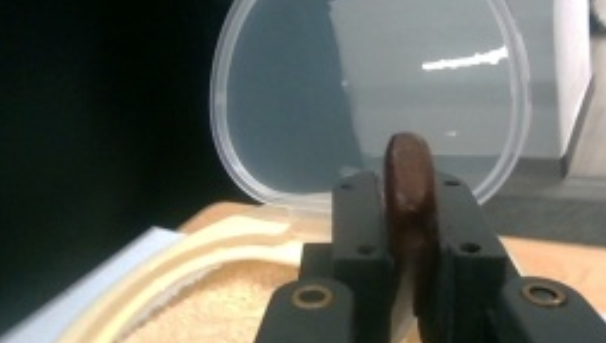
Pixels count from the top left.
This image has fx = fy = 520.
**Question:** Check which of pixel column 468, row 139 and pixel column 149, row 115 is farther from the camera.
**Answer:** Pixel column 149, row 115

**Question:** For this image, is pixel column 294, row 158 less than 0.52 m away from the camera?
**Answer:** Yes

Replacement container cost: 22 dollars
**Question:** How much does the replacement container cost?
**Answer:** 22 dollars

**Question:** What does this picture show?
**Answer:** A black gripper holds a dark brown object in front of an open round container with a clear lid.

**Question:** Are the camera and the point at column 409, row 191 separated by more than 0.057 m?
**Answer:** Yes

**Question:** Estimate the camera's range to the lid at column 323, row 79. (Unit: meters)
**Answer:** Around 0.243 m

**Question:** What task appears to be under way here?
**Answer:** The gripper seems to be handling a brown object over or near an open container.

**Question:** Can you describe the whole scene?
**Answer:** A black two-jaw gripper is in the foreground with a brown, rounded object between its jaws. Behind it is a round, pale container with tan, grainy contents and a clear lid standing up at the back. The container is on a wood-toned surface, with a dark area to the left and grey and white shapes to the right.

